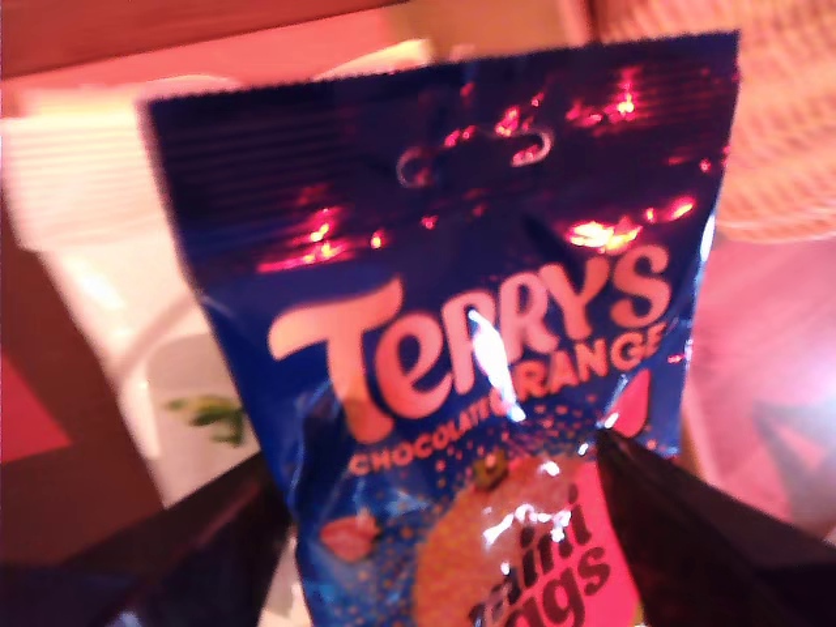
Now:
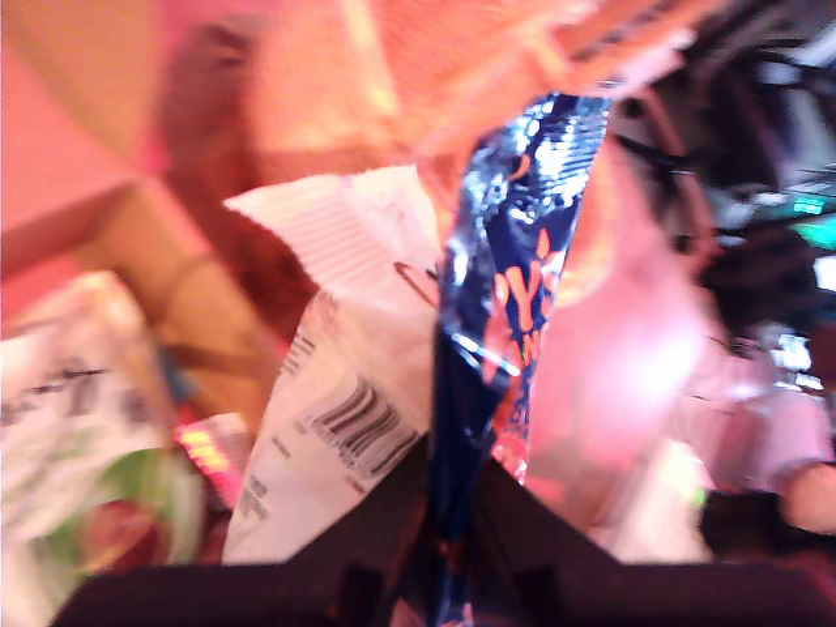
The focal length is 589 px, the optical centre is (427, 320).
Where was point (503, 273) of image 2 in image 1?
moved
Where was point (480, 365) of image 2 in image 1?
moved
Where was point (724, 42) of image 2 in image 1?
out of view
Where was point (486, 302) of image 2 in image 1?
moved
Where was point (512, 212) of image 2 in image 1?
moved
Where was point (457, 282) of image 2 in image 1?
moved
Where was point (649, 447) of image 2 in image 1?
out of view
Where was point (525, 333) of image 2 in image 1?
moved
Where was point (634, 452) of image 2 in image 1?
out of view
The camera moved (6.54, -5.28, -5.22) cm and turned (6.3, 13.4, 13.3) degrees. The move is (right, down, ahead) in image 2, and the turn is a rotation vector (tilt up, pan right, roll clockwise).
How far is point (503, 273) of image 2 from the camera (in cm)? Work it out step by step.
Same point in image 1: it moved, so can't triangulate
Depth ≈ 9.8 cm
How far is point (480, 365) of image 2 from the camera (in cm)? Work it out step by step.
Same point in image 1: it moved, so can't triangulate
Depth ≈ 9.4 cm
